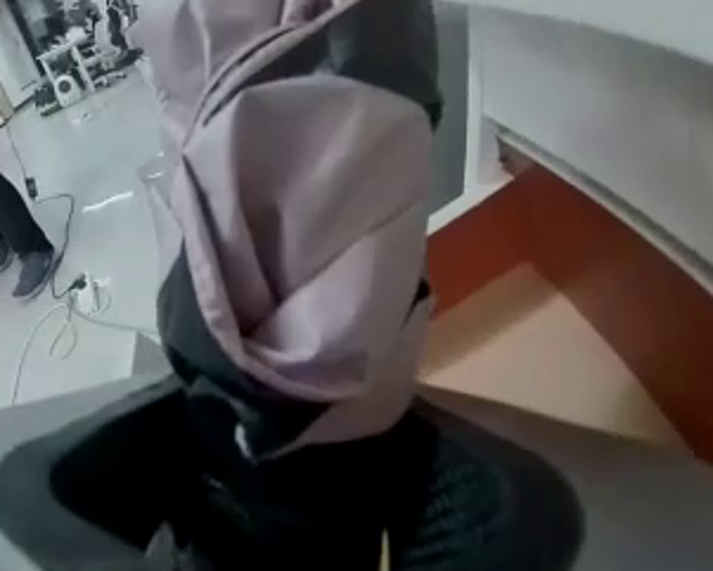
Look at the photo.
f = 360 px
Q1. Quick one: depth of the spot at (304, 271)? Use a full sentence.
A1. The range from the camera to the spot at (304, 271) is 6.4 centimeters.

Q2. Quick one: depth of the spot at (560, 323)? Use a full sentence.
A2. The range from the camera to the spot at (560, 323) is 27.0 centimeters.

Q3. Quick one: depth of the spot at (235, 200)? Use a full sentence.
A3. The range from the camera to the spot at (235, 200) is 5.9 centimeters.

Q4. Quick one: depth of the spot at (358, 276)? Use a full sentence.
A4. The range from the camera to the spot at (358, 276) is 6.5 centimeters.

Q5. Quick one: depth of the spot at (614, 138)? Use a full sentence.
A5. The range from the camera to the spot at (614, 138) is 12.4 centimeters.

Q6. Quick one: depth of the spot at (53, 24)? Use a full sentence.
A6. The range from the camera to the spot at (53, 24) is 268.6 centimeters.

